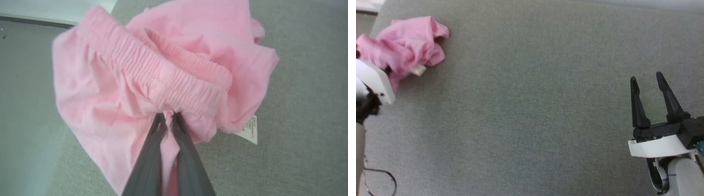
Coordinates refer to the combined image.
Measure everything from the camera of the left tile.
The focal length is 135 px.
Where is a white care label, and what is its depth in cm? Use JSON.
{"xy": [249, 130], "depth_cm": 16.8}
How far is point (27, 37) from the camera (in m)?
0.71
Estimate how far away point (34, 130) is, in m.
0.57
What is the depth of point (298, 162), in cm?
15.0
